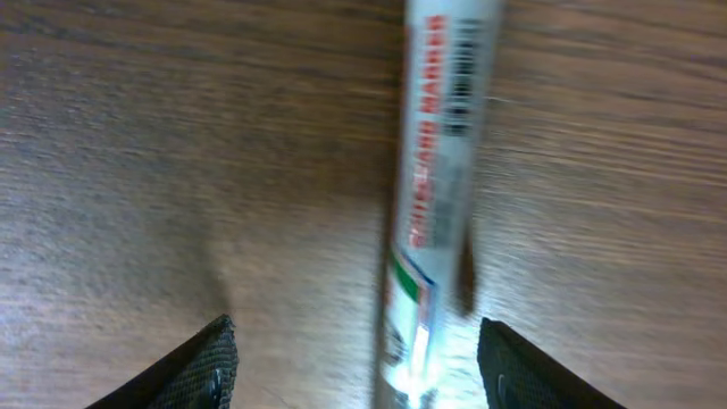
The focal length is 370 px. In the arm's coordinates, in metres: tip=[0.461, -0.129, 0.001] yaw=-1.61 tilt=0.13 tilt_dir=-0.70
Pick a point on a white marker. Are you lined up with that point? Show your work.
White marker: pixel (450, 24)
Where the gripper would land: (357, 316)
Offset right in the picture ≈ 0.016 m
Offset up in the picture ≈ 0.073 m
Picture right, in the arm's axes = (cos(yaw), sin(yaw)) = (cos(-1.61), sin(-1.61)) = (-0.039, -0.999)
Picture up, in the arm's axes = (-sin(yaw), cos(yaw)) = (0.999, -0.039)
Move = offset right * picture right + offset up * picture up = 0.016 * (-0.039, -0.999) + 0.073 * (0.999, -0.039) = (0.072, -0.019) m
Target = tip + move = (0.461, -0.129) + (0.072, -0.019) = (0.533, -0.148) m
Length of the move = sqrt(0.072^2 + (-0.019)^2) = 0.074 m
Lined up (within 0.02 m)? 0.074 >= 0.02, so no
